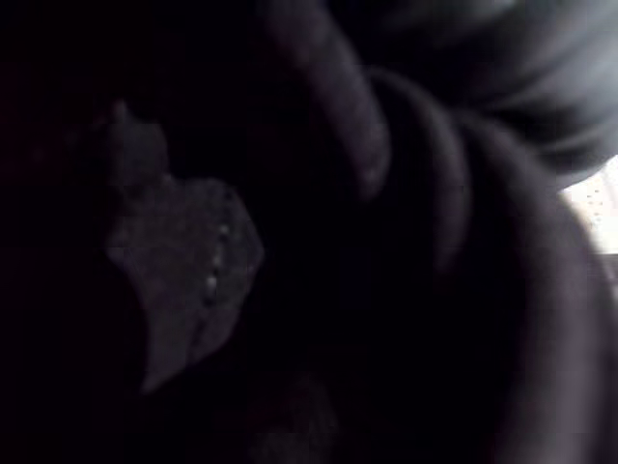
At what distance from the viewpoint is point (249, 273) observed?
2.85 inches

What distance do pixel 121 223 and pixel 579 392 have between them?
9.1cm

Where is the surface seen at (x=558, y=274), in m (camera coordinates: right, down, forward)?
(0.041, 0.006, 0.050)

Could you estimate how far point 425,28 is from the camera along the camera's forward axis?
0.087 metres

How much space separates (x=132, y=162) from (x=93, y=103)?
0.014 meters

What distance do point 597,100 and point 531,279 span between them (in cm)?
8.9

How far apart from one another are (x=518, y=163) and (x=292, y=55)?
0.050 metres

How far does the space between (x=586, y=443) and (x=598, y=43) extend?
11.4 cm

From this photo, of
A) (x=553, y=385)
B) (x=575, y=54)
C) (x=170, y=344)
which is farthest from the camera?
(x=575, y=54)

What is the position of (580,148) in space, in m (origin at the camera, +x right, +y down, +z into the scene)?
(0.097, -0.034, 0.108)

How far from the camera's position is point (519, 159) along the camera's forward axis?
0.061m

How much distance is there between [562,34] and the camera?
0.273 feet

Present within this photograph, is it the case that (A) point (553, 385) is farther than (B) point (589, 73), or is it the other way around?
(B) point (589, 73)

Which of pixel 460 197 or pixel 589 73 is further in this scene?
pixel 589 73

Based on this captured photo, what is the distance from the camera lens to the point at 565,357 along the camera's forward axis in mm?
43

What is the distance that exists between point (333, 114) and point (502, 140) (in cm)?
3.7

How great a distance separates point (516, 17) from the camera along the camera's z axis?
8.1 centimetres

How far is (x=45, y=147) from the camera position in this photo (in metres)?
0.066

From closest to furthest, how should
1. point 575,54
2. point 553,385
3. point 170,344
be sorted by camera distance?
point 553,385
point 170,344
point 575,54

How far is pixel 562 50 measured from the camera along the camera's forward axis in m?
0.087

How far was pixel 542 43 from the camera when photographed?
86 millimetres

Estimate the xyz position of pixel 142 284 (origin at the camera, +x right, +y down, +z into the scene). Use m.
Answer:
(-0.038, 0.009, 0.064)

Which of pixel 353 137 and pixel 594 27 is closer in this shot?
pixel 353 137
